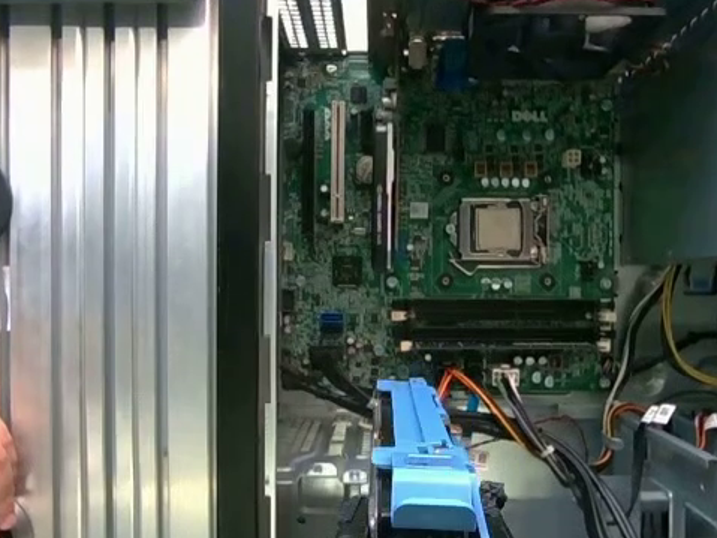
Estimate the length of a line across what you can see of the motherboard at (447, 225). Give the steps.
Actual size ≈ 20.3 cm
Edge pixels: (445, 366), (449, 88)
Apparent size = √((449 − 445)² + (366 − 88)²) = 278 px
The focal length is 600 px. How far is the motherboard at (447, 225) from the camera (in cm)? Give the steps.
Depth = focal length × actual size ÷ apparent size = 600 × 20.3 ÷ 278 = 43.8 cm
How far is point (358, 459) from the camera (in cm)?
31.6
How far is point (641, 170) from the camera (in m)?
0.412
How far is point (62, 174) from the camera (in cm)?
44.7
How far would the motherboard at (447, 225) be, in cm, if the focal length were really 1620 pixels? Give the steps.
Depth = focal length × actual size ÷ apparent size = 1620 × 20.3 ÷ 278 = 118.3 cm
